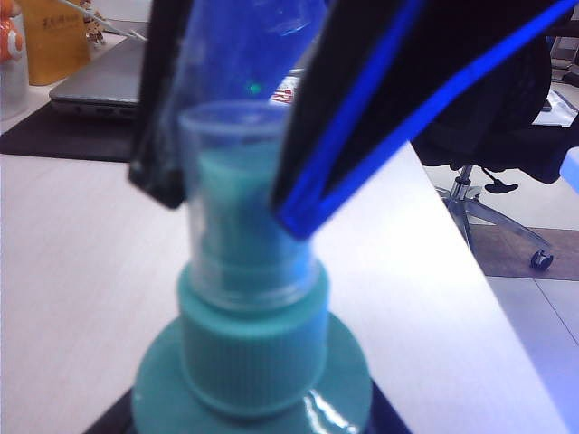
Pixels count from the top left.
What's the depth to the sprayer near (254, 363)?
0.066 metres or so.
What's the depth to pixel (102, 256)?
0.208 metres or so.
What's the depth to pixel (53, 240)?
0.215 metres or so.
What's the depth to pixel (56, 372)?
0.155 metres or so.
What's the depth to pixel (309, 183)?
0.056 metres or so.
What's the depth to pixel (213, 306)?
0.066 metres or so.
